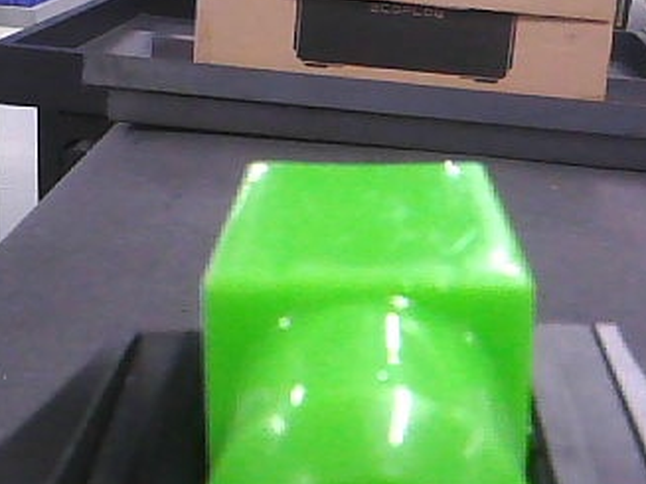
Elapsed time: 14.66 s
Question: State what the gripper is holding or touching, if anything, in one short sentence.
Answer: The gripper appears to be holding a shiny green block.

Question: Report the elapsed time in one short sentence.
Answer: The elapsed time is 14.66 s.

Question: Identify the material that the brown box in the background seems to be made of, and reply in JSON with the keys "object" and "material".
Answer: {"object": "brown box", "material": "cardboard"}

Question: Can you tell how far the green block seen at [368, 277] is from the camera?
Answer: about 91 mm

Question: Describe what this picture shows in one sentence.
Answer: A shiny bright green block is seen close up in front of a dark grey surface, with a brown cardboard box in the background.

